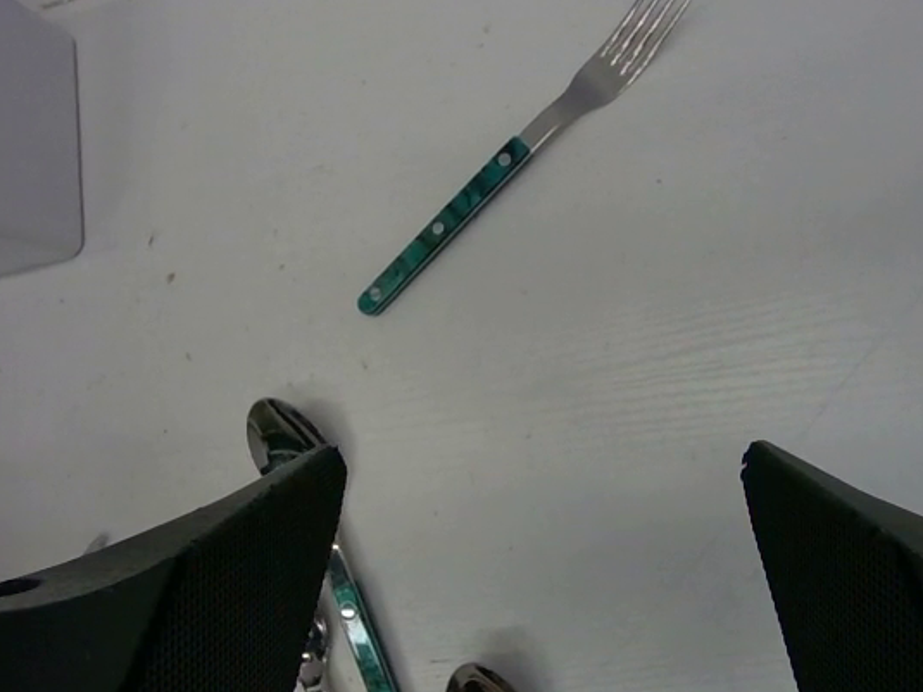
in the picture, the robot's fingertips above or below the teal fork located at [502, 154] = below
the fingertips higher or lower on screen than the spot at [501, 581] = higher
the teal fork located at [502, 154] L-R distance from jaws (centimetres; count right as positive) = -2.2
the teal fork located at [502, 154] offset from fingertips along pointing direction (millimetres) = 205
